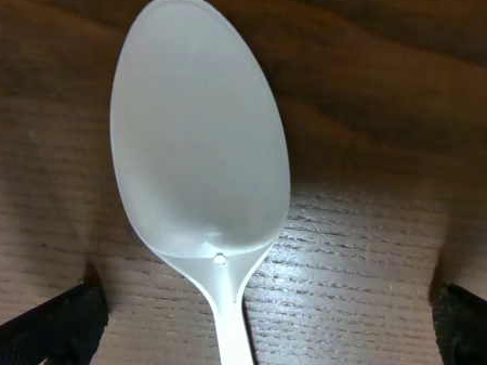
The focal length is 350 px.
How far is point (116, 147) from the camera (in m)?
0.075
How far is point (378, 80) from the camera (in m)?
0.071
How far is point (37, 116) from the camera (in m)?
0.073
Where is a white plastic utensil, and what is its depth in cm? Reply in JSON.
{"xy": [200, 157], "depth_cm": 7.6}
